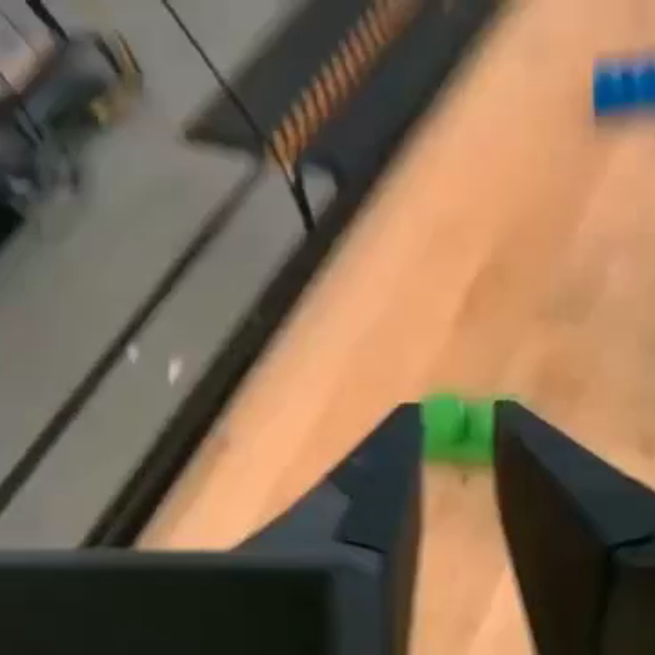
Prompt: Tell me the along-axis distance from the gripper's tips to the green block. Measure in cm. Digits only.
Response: 17.4

